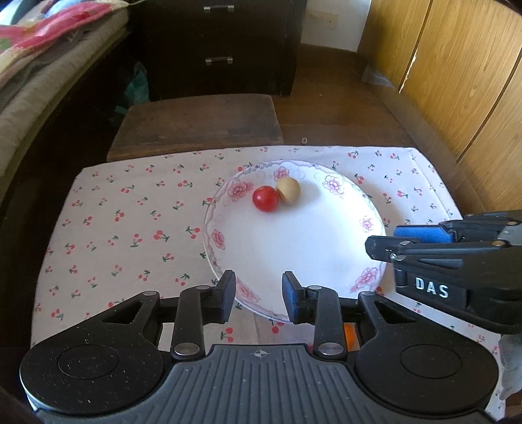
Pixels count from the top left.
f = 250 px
depth reading for the tan round fruit near <289, 190> (centimetres) ... 27
closer: the cherry-print cloth or the dark wooden stool ... cherry-print cloth
the red round fruit near <266, 198> observed depth (centimetres) ... 26
